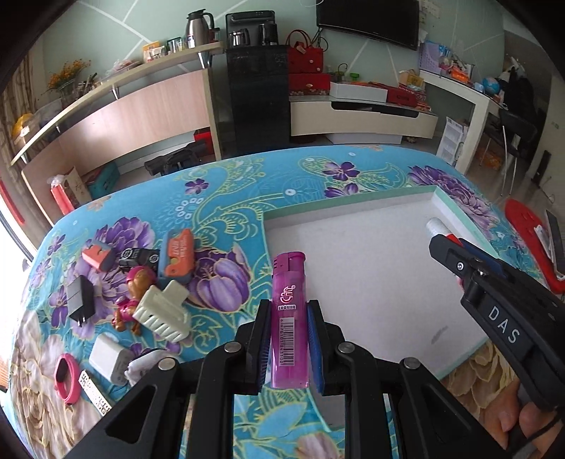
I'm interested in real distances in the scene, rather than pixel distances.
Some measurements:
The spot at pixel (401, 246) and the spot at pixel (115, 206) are 490 mm apart.
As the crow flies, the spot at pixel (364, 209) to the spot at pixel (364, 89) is 1343 mm.
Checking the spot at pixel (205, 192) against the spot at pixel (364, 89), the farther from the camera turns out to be the spot at pixel (364, 89).
